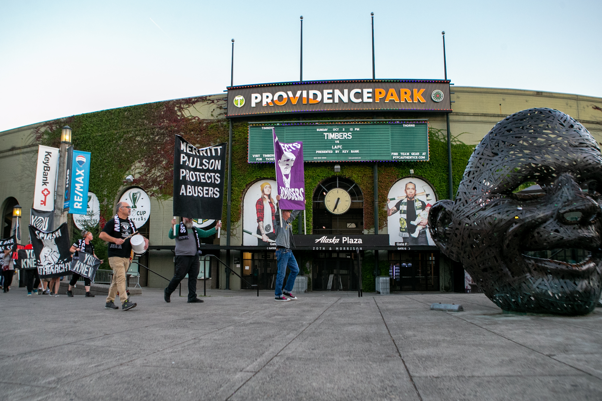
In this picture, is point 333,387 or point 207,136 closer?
point 333,387

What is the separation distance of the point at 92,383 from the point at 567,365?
2.89 metres

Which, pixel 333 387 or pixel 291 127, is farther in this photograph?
pixel 291 127

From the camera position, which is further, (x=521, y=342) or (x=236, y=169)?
(x=236, y=169)

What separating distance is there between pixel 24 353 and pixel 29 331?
1291 millimetres

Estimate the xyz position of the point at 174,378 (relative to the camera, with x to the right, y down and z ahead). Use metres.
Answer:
(-0.78, 1.09, 2.44)

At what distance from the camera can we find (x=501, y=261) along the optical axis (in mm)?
4977

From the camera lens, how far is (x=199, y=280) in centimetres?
2087

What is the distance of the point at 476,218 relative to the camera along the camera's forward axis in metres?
5.13

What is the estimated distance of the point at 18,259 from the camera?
13633 mm

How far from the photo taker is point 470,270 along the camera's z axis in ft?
18.0

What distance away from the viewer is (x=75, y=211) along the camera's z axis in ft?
58.2

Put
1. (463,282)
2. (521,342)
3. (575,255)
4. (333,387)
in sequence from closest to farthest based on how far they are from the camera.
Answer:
(333,387), (521,342), (575,255), (463,282)

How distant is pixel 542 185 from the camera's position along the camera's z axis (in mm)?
5018

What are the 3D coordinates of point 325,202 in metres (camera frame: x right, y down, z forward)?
(1.32, 0.12, 21.39)

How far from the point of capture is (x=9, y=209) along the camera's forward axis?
89.1 feet

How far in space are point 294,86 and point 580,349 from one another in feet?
65.4

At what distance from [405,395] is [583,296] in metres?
3.65

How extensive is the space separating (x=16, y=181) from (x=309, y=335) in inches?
1148

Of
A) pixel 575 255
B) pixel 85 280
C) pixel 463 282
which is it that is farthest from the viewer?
pixel 463 282

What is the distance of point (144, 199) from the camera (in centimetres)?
2291

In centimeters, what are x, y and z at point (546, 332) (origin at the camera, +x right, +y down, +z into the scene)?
(222, 119, 369)

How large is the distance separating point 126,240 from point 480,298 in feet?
23.4
